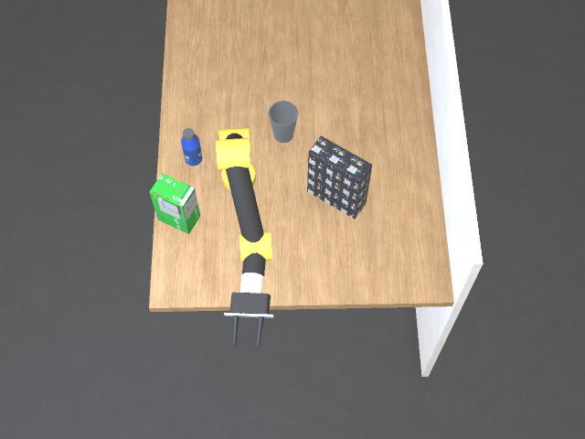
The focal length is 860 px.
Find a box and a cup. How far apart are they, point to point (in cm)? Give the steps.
Box: at (338, 176), depth ≈ 213.2 cm
Cup: at (283, 120), depth ≈ 237.5 cm
Difference in the image plane ≈ 21.9 cm
Depth difference = 237.5 − 213.2 = 24.3 cm
Total distance = √(difference in the image plane² + depth difference²) = √(21.9² + 24.3²) = 32.7 cm
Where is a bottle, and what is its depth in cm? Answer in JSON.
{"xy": [191, 147], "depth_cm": 226.0}
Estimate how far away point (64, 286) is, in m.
2.842
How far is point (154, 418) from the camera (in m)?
2.643
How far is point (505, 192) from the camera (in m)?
3.002
